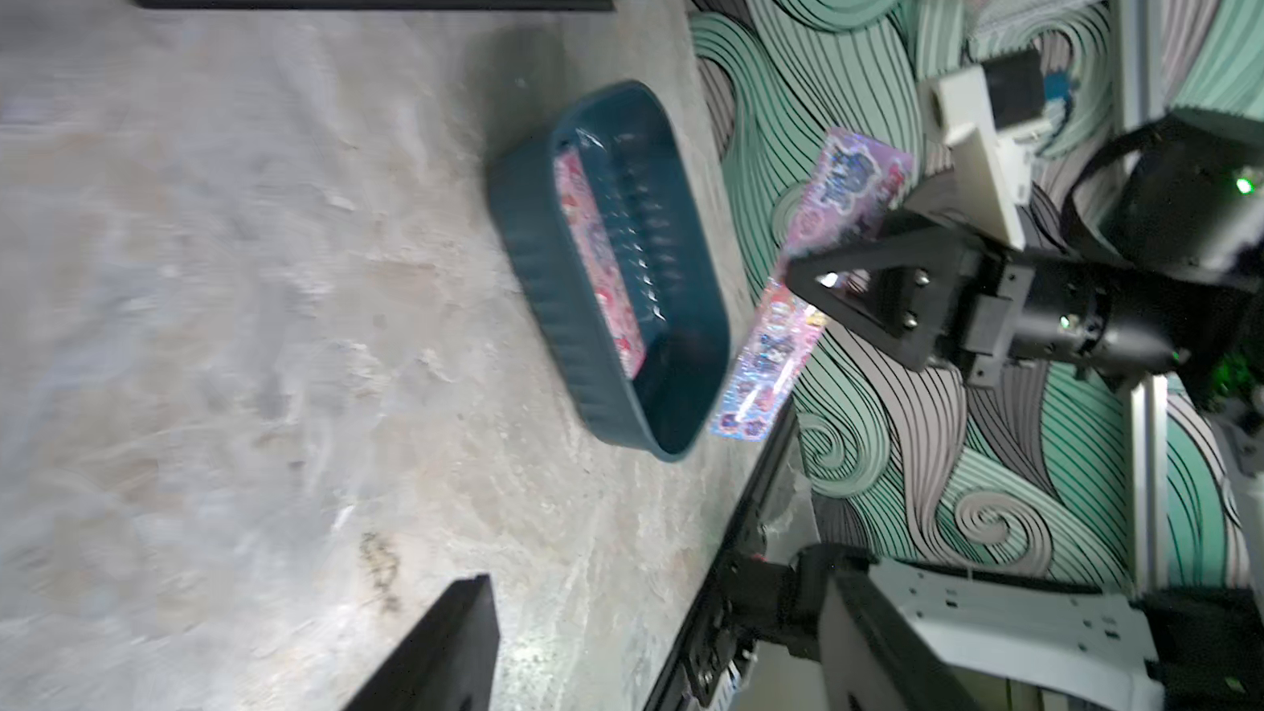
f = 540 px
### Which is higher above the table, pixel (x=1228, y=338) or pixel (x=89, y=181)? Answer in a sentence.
Pixel (x=1228, y=338) is higher.

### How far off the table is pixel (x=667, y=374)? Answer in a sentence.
It's 0.019 m up.

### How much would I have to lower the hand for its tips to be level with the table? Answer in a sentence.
I'd estimate 0.211 m.

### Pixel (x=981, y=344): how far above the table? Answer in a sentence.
It's 0.260 m up.

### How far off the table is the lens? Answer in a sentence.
It's 0.265 m up.

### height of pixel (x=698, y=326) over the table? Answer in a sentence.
It's 0.041 m up.

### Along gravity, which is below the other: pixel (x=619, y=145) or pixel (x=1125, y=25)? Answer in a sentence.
Pixel (x=619, y=145) is lower.

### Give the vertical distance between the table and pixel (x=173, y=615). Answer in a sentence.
It's 0.000 m up.

